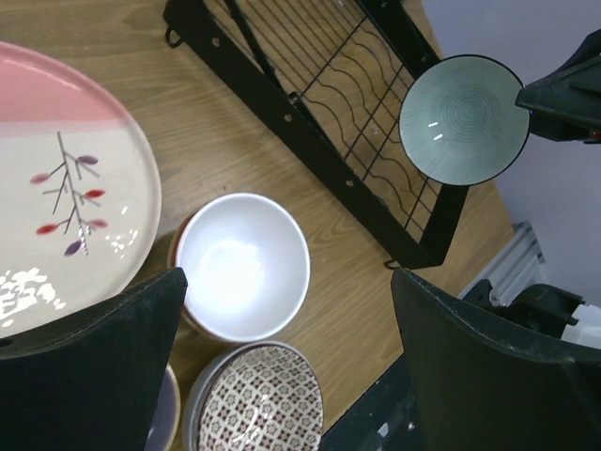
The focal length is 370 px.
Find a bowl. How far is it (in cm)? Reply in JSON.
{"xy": [240, 248], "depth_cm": 32.7}
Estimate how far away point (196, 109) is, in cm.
37.7
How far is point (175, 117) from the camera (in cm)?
36.2
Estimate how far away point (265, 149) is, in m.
0.416
